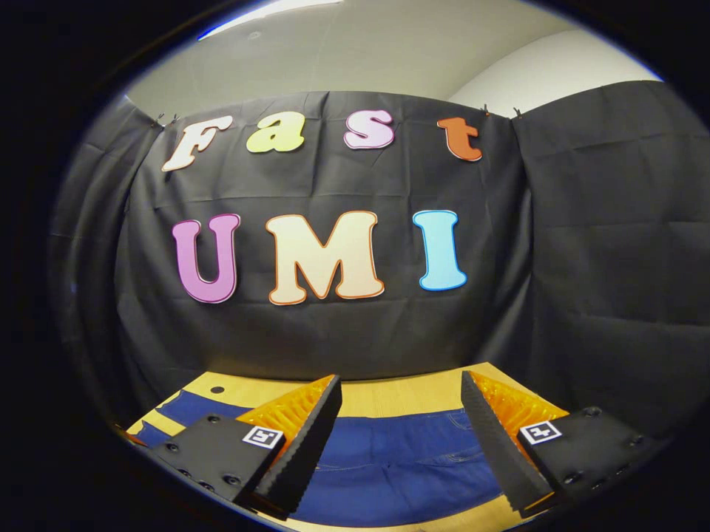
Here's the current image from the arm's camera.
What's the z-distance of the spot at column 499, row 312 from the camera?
Approx. 782 millimetres.
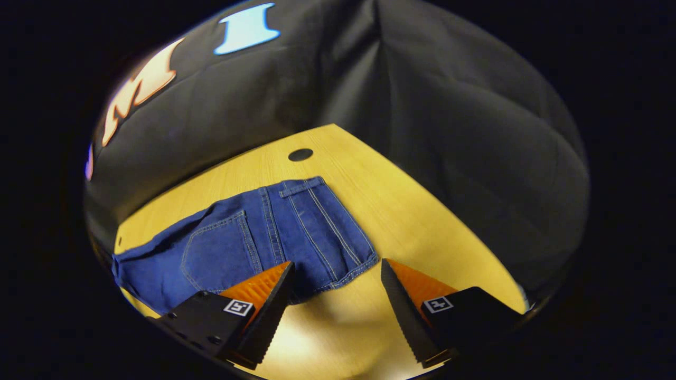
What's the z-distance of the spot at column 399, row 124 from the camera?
Approx. 580 millimetres.
